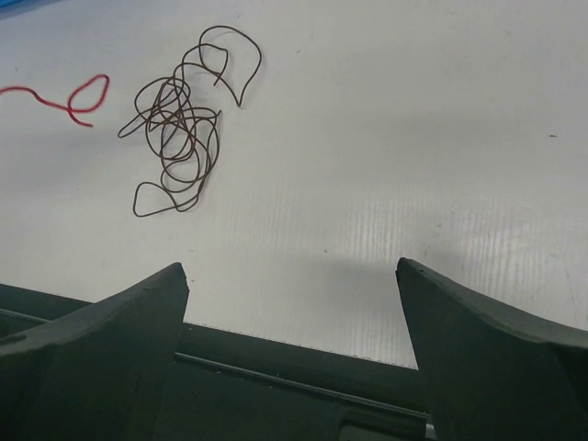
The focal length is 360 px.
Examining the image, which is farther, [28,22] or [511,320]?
[28,22]

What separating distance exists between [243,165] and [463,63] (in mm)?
199

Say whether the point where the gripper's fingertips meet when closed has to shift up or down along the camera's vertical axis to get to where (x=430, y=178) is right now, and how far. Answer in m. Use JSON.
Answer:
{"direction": "up", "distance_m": 0.054}

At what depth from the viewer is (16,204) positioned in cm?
43.5

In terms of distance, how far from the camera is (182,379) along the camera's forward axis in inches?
13.28

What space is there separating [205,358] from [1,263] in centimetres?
30.8

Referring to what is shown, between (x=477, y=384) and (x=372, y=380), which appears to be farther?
(x=372, y=380)

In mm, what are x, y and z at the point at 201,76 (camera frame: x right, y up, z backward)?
(-92, 147, -352)

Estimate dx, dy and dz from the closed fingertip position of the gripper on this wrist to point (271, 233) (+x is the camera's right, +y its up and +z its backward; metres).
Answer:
(-0.020, 0.010, -0.169)

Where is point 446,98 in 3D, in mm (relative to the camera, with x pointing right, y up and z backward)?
(116, 98, -274)

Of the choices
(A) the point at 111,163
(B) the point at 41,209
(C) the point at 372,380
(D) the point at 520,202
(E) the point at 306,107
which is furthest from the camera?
(B) the point at 41,209

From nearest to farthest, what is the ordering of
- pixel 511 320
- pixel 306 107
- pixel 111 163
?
pixel 511 320 → pixel 306 107 → pixel 111 163

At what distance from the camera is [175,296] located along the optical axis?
0.132 metres

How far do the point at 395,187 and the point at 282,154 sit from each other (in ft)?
0.336

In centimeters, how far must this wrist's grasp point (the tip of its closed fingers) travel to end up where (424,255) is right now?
16.0

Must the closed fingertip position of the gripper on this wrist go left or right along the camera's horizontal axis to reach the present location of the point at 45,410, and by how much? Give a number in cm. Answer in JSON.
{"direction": "left", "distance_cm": 4.4}

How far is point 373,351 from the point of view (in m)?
0.283

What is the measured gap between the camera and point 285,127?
0.319 meters

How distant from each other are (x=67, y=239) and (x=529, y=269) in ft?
1.478

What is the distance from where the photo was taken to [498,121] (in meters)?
0.261

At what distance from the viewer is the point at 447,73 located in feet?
0.902

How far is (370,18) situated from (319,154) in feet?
0.396

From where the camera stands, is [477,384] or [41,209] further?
[41,209]

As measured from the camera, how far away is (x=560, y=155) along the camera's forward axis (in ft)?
0.810

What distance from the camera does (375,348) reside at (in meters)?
0.283

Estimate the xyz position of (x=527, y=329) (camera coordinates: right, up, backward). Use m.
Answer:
(0.050, -0.022, -0.076)

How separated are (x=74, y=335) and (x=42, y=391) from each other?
1.4cm
